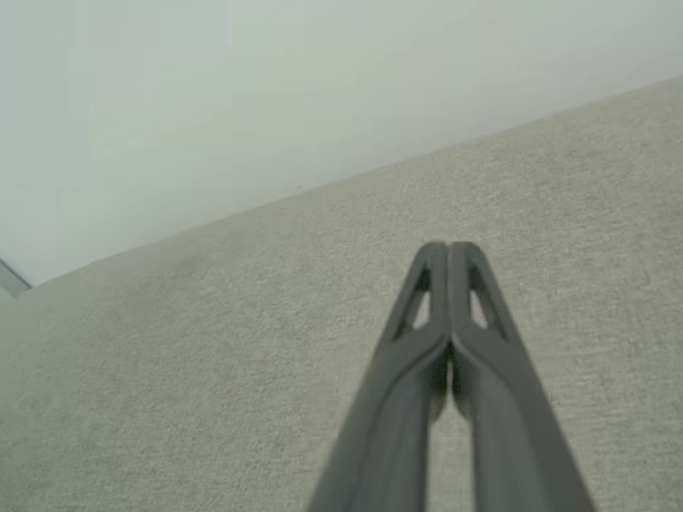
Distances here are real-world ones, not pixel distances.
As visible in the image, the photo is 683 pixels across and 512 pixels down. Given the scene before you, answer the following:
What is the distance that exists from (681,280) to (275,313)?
25.9 cm

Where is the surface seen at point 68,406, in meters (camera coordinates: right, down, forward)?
(-0.193, 0.107, 0.434)

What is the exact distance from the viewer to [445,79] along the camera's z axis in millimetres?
619

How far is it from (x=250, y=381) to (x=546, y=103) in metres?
0.46

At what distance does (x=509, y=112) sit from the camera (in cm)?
62.2

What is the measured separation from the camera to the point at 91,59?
73.2cm

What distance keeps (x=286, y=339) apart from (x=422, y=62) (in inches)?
15.50

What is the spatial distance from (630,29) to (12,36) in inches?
29.34

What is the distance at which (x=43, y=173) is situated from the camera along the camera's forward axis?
88.6 cm

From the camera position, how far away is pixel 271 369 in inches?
13.71

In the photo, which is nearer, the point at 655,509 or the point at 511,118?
the point at 655,509

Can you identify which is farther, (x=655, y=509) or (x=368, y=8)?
(x=368, y=8)

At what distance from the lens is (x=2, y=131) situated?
0.85 meters

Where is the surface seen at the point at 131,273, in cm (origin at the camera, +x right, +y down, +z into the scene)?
(-20.9, 1.7, 60.2)

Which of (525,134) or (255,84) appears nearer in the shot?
(525,134)

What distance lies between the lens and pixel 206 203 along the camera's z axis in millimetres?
840

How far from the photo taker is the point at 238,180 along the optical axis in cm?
79.6

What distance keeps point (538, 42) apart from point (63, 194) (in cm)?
73.0

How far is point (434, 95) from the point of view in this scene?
0.64 metres

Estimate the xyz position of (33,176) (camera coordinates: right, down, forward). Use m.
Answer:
(-0.452, -0.120, 0.894)

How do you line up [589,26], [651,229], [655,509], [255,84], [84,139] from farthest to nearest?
[84,139], [255,84], [589,26], [651,229], [655,509]

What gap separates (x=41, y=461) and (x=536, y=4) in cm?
58.2

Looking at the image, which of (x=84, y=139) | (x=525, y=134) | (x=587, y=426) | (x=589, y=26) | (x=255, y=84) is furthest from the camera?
(x=84, y=139)
